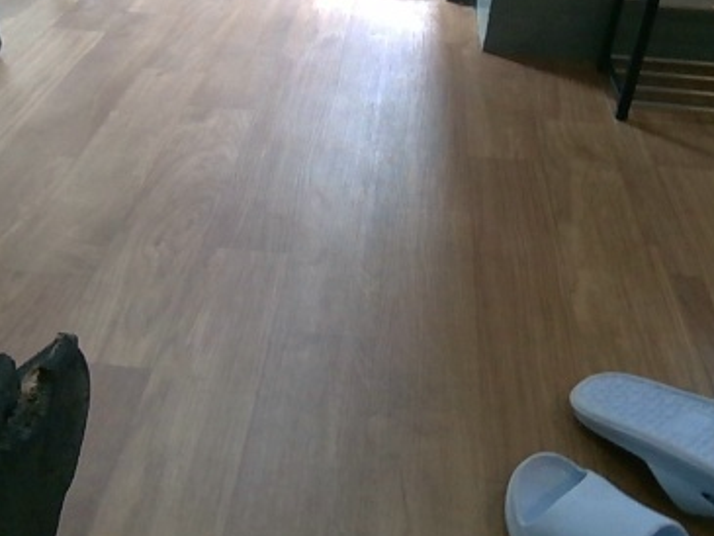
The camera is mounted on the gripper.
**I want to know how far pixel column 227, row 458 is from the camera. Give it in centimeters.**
Approx. 69.3 cm.

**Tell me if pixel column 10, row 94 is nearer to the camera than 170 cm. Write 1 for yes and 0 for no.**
1

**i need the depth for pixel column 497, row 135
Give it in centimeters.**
Approx. 116.7 cm.

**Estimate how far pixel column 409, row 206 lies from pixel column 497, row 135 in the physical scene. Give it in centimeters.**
Approx. 25.0 cm.

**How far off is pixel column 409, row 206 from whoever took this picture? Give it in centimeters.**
Approx. 100.1 cm.

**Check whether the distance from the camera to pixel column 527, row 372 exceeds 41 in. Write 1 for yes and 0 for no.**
0

